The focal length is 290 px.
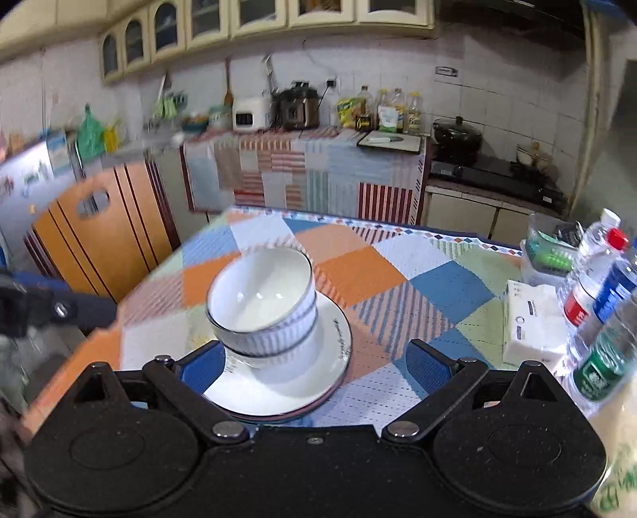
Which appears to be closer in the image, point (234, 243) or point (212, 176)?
point (234, 243)

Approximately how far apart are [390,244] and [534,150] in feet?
3.861

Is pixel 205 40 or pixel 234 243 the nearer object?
pixel 234 243

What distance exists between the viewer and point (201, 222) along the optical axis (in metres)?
1.783

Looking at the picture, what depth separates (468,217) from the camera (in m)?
1.212

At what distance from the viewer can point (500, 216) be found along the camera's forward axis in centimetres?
114.3

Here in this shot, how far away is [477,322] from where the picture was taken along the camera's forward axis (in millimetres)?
402

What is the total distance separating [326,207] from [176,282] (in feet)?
3.420

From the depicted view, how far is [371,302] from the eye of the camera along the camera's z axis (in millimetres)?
454

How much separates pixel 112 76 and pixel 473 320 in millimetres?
2636

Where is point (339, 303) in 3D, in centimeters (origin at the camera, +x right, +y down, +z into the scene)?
(3.6, 3.8, 45.4)

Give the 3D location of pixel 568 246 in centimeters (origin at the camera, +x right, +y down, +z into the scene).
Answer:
(43.1, -5.6, 37.1)

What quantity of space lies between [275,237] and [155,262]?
368 millimetres

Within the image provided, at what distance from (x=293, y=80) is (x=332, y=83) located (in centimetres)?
24.3

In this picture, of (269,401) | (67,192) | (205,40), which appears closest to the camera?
(269,401)

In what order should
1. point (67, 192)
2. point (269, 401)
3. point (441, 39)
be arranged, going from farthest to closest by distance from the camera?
point (441, 39) > point (67, 192) > point (269, 401)

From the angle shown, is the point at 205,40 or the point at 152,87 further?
the point at 152,87

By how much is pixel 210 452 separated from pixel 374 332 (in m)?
0.371

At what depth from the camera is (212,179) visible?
5.129 feet

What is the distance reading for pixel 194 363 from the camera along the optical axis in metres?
0.102

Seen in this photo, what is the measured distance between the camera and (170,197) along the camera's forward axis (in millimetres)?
1748

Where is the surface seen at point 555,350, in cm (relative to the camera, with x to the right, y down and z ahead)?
(31.8, 9.5, 29.2)

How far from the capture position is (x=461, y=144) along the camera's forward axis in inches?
46.72
